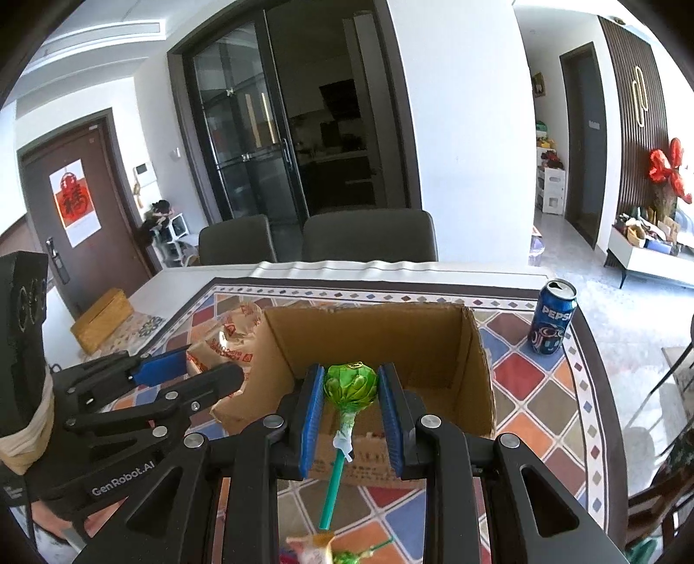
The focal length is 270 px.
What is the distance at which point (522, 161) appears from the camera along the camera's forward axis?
94.5 centimetres

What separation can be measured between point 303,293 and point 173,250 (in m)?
1.89

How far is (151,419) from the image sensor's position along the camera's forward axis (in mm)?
84

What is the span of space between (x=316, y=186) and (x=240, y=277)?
9.705ft

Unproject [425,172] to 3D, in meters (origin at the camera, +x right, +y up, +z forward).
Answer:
(0.361, 0.609, 1.149)

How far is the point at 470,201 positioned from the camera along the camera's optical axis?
1164 mm

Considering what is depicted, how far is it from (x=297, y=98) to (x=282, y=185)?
88.91 inches

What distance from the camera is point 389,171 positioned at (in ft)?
4.58

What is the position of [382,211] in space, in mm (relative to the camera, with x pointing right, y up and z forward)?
(83, 225, 663)

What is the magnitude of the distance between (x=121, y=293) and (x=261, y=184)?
122.6 centimetres

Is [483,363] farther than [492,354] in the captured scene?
No

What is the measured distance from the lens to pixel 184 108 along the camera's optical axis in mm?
1270

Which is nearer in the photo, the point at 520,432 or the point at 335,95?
the point at 520,432

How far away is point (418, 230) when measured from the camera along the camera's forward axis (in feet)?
2.09

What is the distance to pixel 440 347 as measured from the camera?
0.935 feet

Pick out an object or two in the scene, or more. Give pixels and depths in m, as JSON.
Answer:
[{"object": "Pepsi can", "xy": [552, 321], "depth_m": 0.297}, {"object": "green lollipop", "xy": [350, 386], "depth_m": 0.110}]

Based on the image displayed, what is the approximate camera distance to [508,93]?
771mm

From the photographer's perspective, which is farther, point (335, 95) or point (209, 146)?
point (335, 95)
